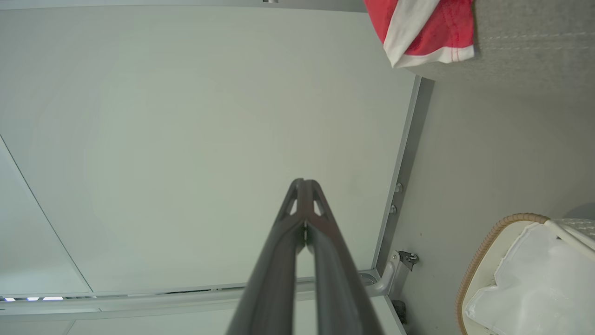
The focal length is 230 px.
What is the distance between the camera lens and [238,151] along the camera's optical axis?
27.02 inches

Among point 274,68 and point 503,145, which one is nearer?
point 503,145

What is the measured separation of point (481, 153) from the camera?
524 millimetres

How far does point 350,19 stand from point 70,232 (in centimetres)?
110.5

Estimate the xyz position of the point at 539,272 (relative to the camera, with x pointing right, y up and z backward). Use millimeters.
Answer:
(397, -172, -351)

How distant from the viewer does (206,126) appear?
64.3cm

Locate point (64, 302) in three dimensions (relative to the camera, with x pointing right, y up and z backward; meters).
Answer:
(-0.907, -0.531, -0.838)

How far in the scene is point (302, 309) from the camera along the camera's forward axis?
2.623 feet

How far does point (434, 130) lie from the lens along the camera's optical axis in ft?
2.232

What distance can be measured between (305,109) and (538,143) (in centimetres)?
50.3

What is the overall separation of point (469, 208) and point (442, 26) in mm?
539

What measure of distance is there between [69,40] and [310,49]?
0.581 metres

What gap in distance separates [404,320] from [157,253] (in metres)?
0.966

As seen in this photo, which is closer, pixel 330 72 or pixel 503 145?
pixel 503 145

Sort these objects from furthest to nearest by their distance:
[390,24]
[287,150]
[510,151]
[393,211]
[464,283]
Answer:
[393,211] → [287,150] → [510,151] → [464,283] → [390,24]

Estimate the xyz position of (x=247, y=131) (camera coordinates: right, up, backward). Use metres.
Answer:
(-0.141, 0.101, -0.663)

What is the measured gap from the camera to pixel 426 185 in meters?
0.730

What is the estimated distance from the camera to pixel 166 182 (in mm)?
705

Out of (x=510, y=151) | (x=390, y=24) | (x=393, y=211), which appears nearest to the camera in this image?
(x=390, y=24)

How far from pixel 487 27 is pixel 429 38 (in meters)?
0.041

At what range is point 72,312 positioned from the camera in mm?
827

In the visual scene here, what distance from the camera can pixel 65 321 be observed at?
798mm

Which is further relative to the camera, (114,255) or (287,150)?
(114,255)
